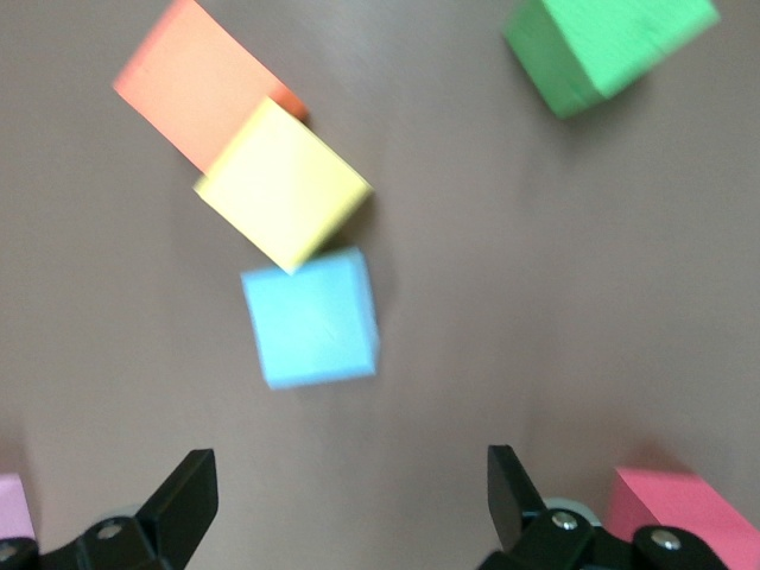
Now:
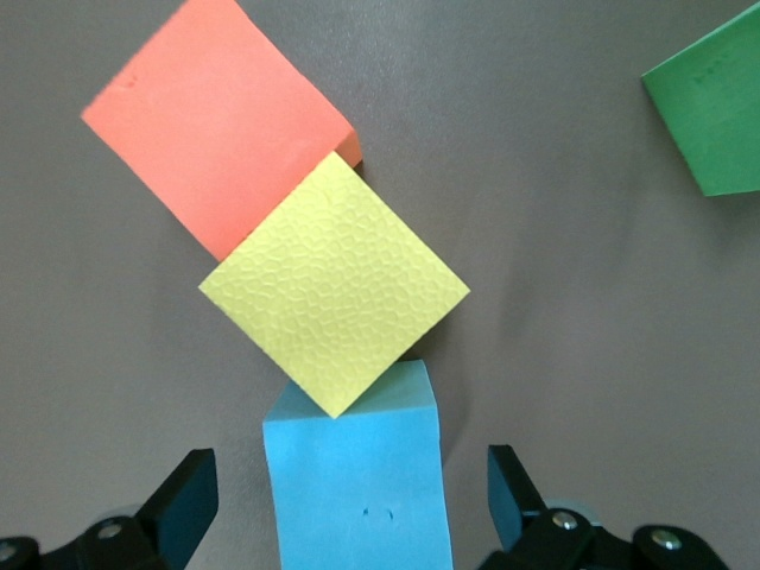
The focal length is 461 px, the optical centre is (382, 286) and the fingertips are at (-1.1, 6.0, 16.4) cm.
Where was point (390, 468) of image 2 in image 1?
[330, 309]
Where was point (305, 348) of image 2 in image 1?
[264, 225]
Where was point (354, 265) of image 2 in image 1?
[288, 169]
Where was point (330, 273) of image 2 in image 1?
[274, 175]
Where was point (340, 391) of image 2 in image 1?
[290, 255]
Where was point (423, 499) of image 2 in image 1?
[353, 328]
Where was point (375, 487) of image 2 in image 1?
[322, 321]
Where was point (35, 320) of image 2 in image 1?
[91, 238]
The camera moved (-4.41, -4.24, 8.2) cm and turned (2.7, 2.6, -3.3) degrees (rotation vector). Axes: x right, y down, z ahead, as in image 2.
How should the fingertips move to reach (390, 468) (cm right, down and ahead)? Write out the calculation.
Match in image 1: (330, 309)
Lens distortion: small
With the camera's turn undone = (330, 309) rotated by (-2.7, -2.6, 3.3) degrees = (307, 327)
Parallax in y = 327 − 468 = -141 px
Pixels from centre = 327 − 286 = 41 px
Depth = (focal length × move down − pixels from centre × move ahead) / parallax = (461 × (-4.24) − 41 × 8.2) / (-141) = (-1954.64 − 336.2) / (-141) = -2290.84 / (-141) = 16.2 cm
Right of the camera = (x − centre x) × depth / focal length = (390 − 382) × 16.2 / 461 = 0.3 cm
Down from the camera = (y − centre y) × depth / focal length = (468 − 286) × 16.2 / 461 = 6.4 cm
Offset = (right, down, depth) − fingertips = (0.3, 6.4, 16.2) − (-1.1, 6.0, 16.4) = (1.4, 0.4, -0.2) cm
Between the fingers? yes
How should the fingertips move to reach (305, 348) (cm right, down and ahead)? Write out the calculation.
Match in image 1: (264, 225)
Lens distortion: small
With the camera's turn undone = (264, 225) rotated by (-2.7, -2.6, 3.3) degrees = (245, 239)
Parallax in y = 239 − 348 = -109 px
Pixels from centre = 239 − 286 = -47 px
Depth = (focal length × move down − pixels from centre × move ahead) / parallax = (461 × (-4.24) − (-47) × 8.2) / (-109) = (-1954.64 − (-385.4)) / (-109) = -1569.24 / (-109) = 14.4 cm
Right of the camera = (x − centre x) × depth / focal length = (305 − 382) × 14.4 / 461 = -2.4 cm
Down from the camera = (y − centre y) × depth / focal length = (348 − 286) × 14.4 / 461 = 1.9 cm
Offset = (right, down, depth) − fingertips = (-2.4, 1.9, 14.4) − (-1.1, 6.0, 16.4) = (-1.3, -4.1, -2.0) cm
Between the fingers? no
